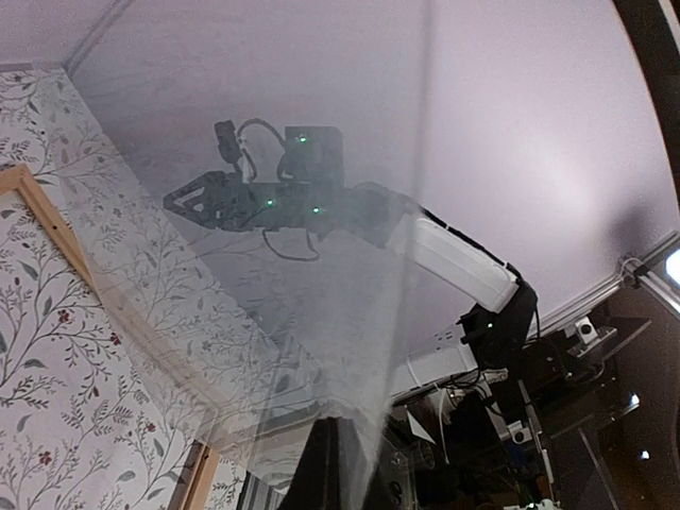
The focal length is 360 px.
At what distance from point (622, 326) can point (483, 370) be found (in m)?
0.441

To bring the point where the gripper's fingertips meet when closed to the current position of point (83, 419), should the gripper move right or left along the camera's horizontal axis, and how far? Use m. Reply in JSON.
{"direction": "left", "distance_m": 0.265}

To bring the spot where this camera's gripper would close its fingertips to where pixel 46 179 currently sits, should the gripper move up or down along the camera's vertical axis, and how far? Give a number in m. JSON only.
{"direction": "up", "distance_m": 0.149}

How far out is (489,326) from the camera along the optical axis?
0.439 metres

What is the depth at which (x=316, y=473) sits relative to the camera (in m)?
0.065

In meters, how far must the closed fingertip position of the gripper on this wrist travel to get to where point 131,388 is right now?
0.382

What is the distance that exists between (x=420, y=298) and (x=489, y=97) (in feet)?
1.327

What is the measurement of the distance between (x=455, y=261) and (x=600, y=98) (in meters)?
0.476

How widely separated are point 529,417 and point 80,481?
34.15 inches

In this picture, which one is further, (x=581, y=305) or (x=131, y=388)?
(x=581, y=305)

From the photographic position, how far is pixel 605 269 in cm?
66.0

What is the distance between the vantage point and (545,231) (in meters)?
0.638

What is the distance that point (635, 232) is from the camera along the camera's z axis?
618mm

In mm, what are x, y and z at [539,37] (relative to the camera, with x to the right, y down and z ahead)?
(354, -371, 489)

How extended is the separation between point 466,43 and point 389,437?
93.0cm

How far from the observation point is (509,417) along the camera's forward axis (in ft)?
2.460

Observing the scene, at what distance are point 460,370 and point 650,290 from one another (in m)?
0.476

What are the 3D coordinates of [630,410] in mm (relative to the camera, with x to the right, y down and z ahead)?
(3180, 1737, 2749)

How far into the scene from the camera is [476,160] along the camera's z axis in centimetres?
59.2

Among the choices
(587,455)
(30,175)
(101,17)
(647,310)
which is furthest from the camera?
(587,455)

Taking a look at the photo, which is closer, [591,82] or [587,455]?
[591,82]

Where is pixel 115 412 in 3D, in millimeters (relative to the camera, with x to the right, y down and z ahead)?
(-248, 182, 326)

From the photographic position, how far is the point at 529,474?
98.83 inches

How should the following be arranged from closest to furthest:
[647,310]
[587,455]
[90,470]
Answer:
[90,470] → [647,310] → [587,455]

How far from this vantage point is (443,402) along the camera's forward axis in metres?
1.238

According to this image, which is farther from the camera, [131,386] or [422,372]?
[422,372]

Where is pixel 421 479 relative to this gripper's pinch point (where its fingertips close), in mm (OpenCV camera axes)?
(248, 622, 804)
